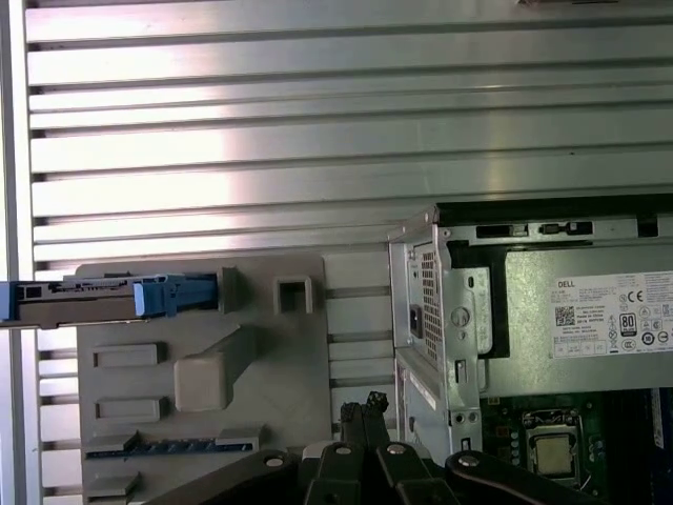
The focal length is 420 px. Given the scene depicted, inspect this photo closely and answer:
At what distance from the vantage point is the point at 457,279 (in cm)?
20.4

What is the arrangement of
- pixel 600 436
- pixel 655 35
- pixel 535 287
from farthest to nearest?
pixel 655 35 > pixel 600 436 > pixel 535 287

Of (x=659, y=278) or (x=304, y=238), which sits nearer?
(x=659, y=278)

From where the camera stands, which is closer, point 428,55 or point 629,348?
point 629,348

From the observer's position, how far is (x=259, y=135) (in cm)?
37.5

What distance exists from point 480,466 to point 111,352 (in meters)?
0.34

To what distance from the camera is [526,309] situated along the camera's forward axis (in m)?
0.22

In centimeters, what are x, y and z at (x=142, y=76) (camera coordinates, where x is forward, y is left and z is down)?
(37.4, 17.6, -16.4)

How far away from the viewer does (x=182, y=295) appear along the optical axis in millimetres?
258

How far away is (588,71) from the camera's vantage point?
0.38 m

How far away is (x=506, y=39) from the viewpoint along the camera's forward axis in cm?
38.2

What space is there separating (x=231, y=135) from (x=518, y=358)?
0.30 meters

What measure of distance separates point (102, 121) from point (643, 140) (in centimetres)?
49.8

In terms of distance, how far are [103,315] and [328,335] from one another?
0.20m

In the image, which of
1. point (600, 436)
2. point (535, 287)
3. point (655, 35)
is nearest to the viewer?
point (535, 287)

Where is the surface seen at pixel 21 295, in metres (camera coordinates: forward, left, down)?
(0.215, 0.165, 0.020)

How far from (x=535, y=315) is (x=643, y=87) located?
31.1cm

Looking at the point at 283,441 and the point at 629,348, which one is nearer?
the point at 629,348

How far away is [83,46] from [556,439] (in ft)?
1.78

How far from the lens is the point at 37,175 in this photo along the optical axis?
1.223 ft

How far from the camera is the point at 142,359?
35.2cm

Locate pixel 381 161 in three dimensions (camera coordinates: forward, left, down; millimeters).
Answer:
(377, -40, -87)

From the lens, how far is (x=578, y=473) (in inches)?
13.81
